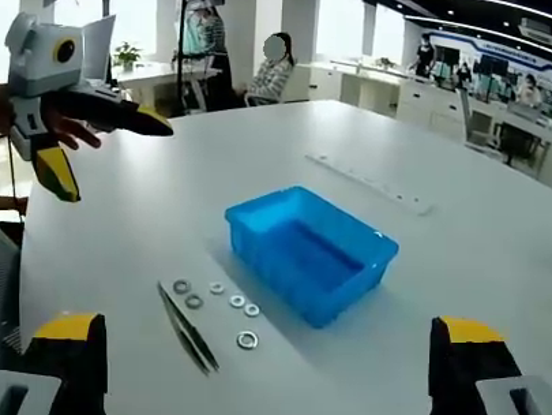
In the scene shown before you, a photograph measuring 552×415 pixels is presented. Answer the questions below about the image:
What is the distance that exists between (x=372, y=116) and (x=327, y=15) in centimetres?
436.5

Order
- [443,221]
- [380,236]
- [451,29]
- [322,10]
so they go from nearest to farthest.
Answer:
[380,236] → [443,221] → [322,10] → [451,29]

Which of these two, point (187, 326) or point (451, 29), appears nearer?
point (187, 326)

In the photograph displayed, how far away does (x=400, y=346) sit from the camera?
0.24m

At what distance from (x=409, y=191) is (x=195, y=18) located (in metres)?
1.92

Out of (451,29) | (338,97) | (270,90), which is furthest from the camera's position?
(451,29)

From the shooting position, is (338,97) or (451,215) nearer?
(451,215)

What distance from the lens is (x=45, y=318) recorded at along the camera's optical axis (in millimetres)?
214

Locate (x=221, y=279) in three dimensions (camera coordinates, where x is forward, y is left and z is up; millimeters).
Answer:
(305, 59, -79)

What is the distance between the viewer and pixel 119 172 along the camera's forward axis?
0.50 meters

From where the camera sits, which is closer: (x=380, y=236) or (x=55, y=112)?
(x=55, y=112)

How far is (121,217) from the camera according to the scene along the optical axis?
0.38 m

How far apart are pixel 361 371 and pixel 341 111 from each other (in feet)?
3.31

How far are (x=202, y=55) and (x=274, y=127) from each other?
133.9 cm

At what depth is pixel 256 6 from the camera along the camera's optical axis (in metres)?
3.71

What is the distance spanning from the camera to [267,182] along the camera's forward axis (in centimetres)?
50.7

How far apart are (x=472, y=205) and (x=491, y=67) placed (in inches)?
200.49

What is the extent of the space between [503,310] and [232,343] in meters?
0.32

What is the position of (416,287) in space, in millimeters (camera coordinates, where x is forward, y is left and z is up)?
(303, -165, -96)

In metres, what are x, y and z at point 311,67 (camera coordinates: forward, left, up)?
(3.402, -0.466, 1.803)

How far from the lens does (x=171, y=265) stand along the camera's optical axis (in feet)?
1.03

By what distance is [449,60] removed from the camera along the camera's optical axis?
12.469ft

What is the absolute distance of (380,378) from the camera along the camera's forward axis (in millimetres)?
208
